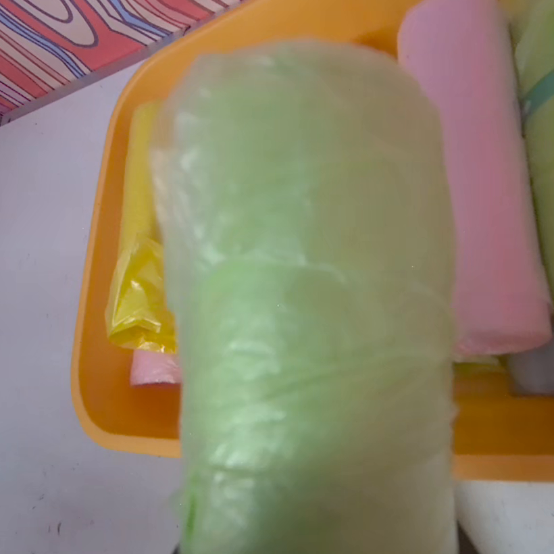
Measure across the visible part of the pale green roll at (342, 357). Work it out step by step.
Physical span ~ 4.3 cm
Opposite edges: (182, 369), (450, 350)
Span in pixels = sqrt((450 - 182)**2 + (369 - 350)**2) = 269 px
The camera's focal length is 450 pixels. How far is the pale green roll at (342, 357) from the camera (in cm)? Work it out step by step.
Distance from the camera = focal length * physical span / span in pixels = 450 * 4.3 / 269 = 7.2 cm
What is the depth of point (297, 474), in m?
0.063
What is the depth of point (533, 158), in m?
0.167
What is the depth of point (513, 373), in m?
0.190
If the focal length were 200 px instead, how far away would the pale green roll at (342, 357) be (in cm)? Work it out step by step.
Distance from the camera = focal length * physical span / span in pixels = 200 * 4.3 / 269 = 3.2 cm
